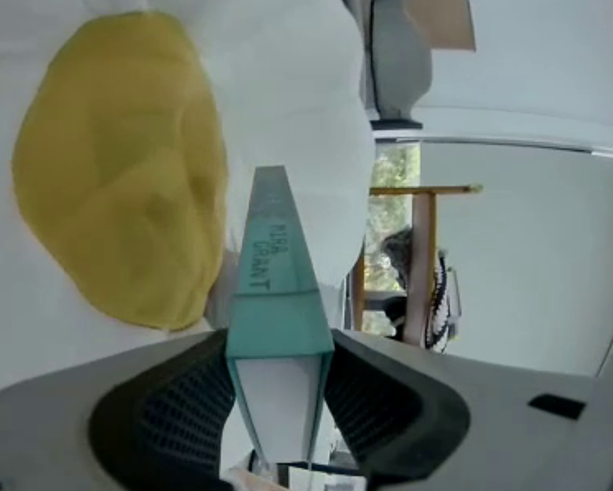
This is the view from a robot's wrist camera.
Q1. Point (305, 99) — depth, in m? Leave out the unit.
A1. 0.423

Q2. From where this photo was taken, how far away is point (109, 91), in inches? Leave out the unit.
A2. 5.2

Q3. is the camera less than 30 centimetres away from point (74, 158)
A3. yes

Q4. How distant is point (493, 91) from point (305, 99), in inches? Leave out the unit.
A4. 39.5

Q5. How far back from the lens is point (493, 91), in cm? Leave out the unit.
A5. 84.3

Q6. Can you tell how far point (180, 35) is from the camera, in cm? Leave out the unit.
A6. 19.3

